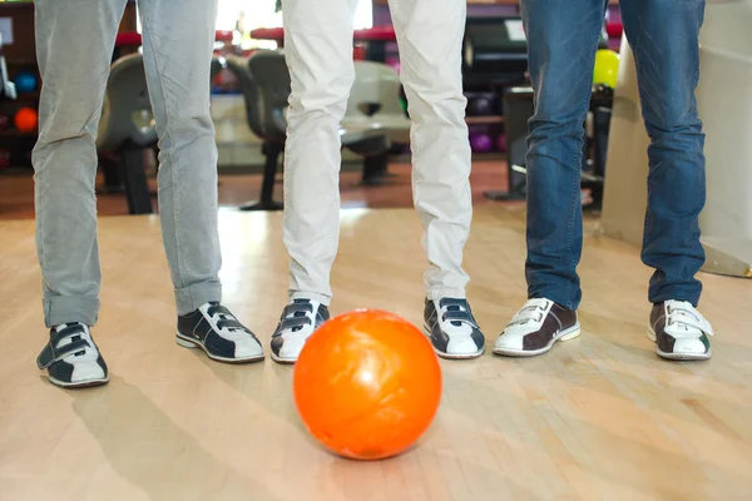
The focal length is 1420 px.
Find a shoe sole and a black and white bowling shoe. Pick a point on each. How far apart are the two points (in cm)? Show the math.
Shoe sole: pixel (545, 348), depth ~ 278.2 cm
Black and white bowling shoe: pixel (218, 335), depth ~ 277.3 cm
Offset across the image ~ 64.2 cm
Depth offset = 278.2 - 277.3 = 0.9 cm
Total distance = sqrt(offset across the image**2 + depth offset**2) = sqrt(64.2**2 + 0.9**2) = 64.2 cm
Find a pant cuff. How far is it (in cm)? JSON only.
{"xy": [70, 309], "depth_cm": 267.6}
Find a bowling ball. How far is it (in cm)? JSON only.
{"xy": [367, 385], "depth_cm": 221.8}
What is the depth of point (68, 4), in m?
2.520
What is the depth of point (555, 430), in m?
2.400
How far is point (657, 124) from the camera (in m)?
2.777
